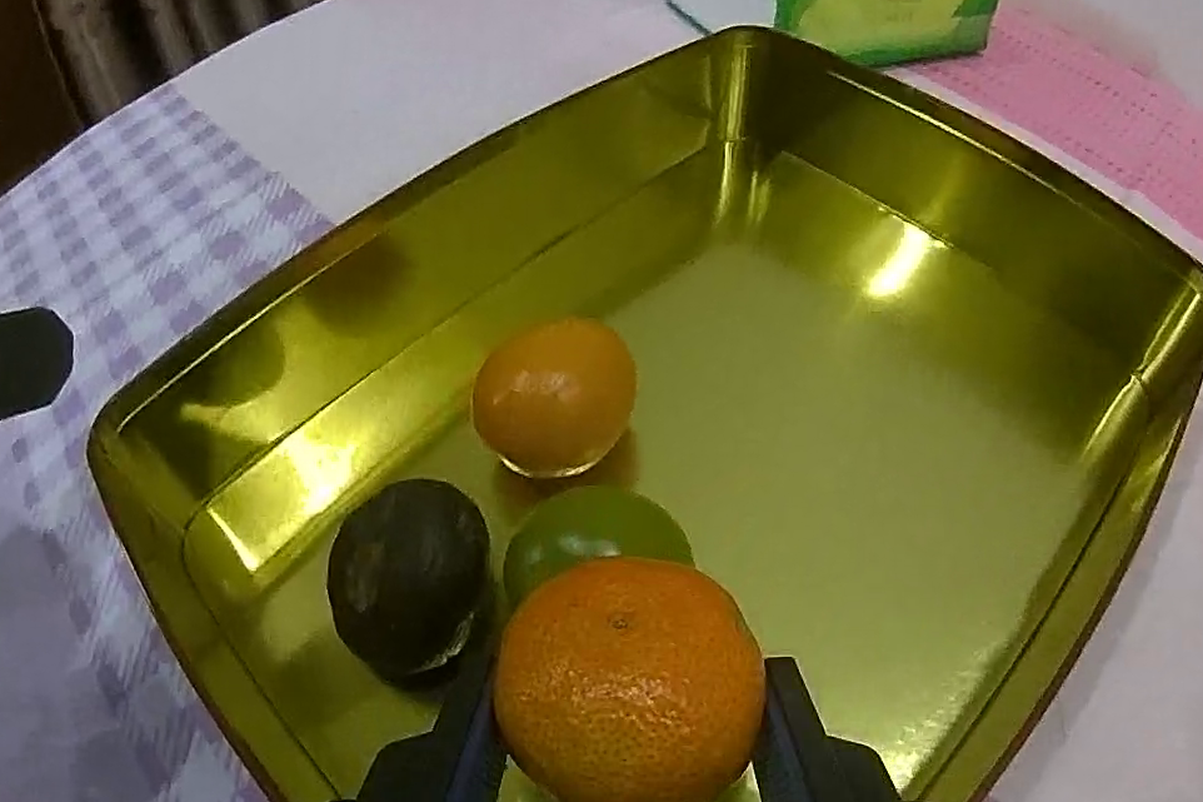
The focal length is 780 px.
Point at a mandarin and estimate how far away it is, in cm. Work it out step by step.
Pixel: (554, 395)
Opposite edges: (480, 438), (634, 361)
Span in the image = √((634 - 480)² + (438 - 361)²) = 172 px
True span ≈ 3.9 cm
Depth = focal length × true span / span in the image = 780 × 3.9 / 172 = 17.7 cm
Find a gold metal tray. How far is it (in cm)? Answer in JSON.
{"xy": [998, 280], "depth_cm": 21.1}
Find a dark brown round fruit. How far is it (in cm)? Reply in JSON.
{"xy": [407, 577], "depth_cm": 13.6}
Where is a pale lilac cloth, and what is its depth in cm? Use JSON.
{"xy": [35, 631], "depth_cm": 17.4}
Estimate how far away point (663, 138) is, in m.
0.22
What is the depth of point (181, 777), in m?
0.16
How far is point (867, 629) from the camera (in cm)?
16.0
